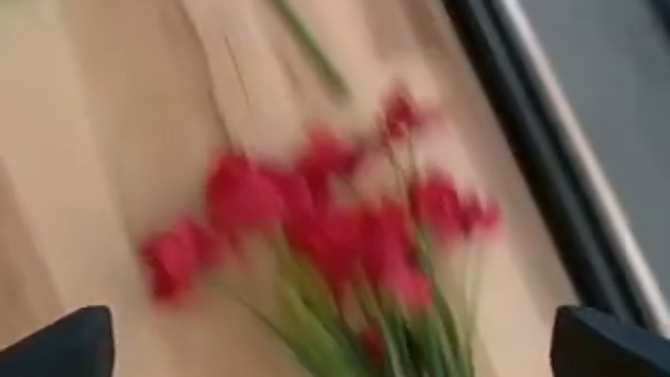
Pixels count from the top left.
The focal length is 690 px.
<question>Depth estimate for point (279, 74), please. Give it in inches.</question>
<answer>I'd say 12.6 in.</answer>
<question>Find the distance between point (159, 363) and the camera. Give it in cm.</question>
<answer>The depth is 26.2 cm.</answer>
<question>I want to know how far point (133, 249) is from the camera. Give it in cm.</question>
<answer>Somewhere near 27.5 cm.</answer>
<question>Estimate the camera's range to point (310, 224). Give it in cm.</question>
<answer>Approximately 25.6 cm.</answer>
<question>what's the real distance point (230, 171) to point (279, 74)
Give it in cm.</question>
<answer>Estimated: 7.1 cm.</answer>
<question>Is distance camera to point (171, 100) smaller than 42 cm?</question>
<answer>Yes.</answer>
